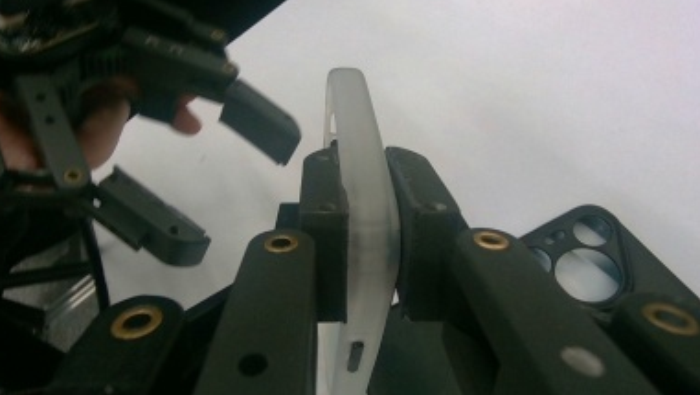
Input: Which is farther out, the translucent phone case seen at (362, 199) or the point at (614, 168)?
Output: That would be the point at (614, 168).
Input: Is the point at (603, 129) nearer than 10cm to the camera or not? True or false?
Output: false
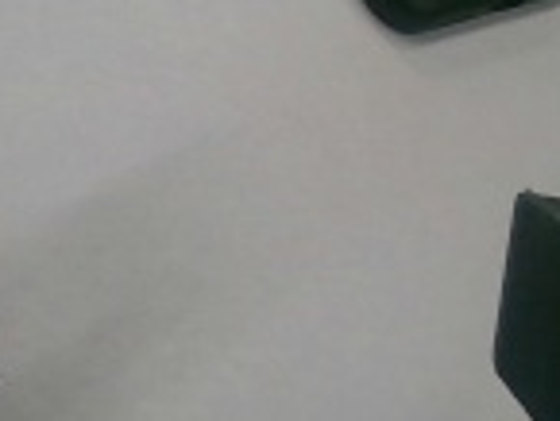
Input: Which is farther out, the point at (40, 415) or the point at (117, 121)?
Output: That would be the point at (117, 121).
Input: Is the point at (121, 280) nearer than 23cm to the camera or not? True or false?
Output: true
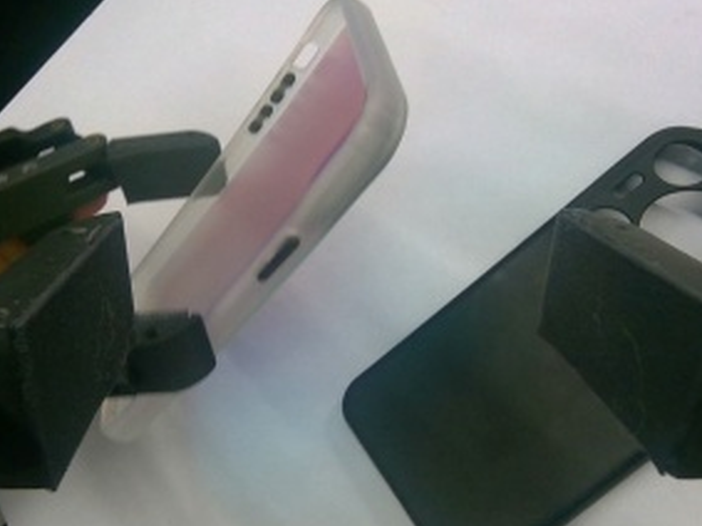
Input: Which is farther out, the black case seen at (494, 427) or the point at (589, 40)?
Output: That would be the point at (589, 40).
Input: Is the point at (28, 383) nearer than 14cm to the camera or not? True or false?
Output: true
